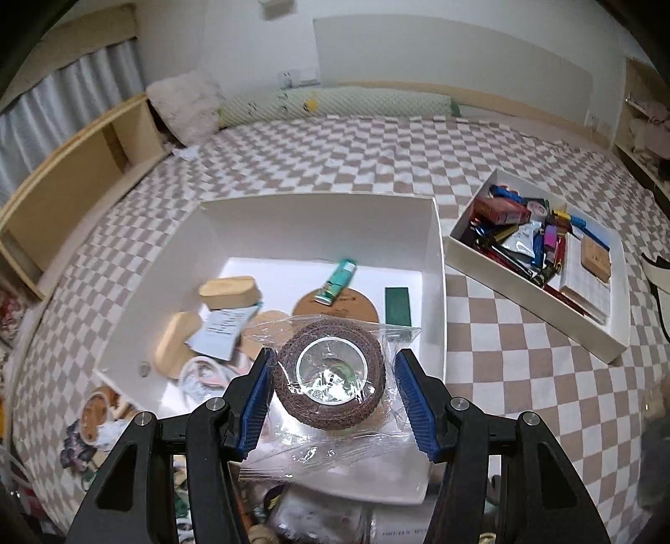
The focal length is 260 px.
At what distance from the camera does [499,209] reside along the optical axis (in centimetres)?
31.2

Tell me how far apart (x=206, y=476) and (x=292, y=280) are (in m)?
0.308

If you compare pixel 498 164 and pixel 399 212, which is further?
pixel 498 164

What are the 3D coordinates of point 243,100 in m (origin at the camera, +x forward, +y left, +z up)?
(0.773, 0.372, 0.739)

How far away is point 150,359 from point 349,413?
0.909ft

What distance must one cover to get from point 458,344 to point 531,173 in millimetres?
517

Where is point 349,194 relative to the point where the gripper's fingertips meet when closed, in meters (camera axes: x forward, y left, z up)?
(0.132, -0.011, 0.135)

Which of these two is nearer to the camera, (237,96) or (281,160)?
(281,160)

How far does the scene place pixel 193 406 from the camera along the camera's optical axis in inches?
9.83

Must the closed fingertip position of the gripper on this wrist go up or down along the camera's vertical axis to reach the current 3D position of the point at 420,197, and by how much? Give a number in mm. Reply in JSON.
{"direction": "up", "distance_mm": 128}

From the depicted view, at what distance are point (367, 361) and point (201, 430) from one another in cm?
7.6

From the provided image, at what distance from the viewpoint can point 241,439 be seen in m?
0.064

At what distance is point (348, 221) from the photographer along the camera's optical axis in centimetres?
29.0

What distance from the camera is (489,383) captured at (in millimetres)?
230

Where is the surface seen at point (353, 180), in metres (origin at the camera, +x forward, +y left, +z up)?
(0.471, -0.031, 0.208)

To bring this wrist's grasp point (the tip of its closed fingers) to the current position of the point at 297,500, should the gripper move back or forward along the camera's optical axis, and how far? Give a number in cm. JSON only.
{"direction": "forward", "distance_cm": 2.6}

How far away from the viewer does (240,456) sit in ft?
0.199

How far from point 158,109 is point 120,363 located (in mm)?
896

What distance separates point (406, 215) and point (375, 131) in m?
0.521

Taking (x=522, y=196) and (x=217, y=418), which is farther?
(x=522, y=196)

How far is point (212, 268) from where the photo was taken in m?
0.355

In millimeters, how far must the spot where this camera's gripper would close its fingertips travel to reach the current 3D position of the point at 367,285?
203

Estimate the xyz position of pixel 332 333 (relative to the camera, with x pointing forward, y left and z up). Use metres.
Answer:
(0.116, 0.002, -0.021)

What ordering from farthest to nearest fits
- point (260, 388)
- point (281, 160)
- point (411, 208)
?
point (281, 160)
point (411, 208)
point (260, 388)

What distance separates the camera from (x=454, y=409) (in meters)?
0.072

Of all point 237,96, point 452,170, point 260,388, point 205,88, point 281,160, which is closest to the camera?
point 260,388

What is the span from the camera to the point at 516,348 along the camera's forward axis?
0.812 ft
